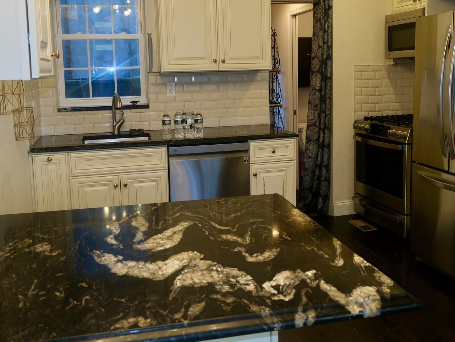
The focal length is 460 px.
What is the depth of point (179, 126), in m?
3.409
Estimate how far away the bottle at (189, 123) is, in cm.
346.3
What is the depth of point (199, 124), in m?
3.419
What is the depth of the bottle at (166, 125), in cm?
347.1
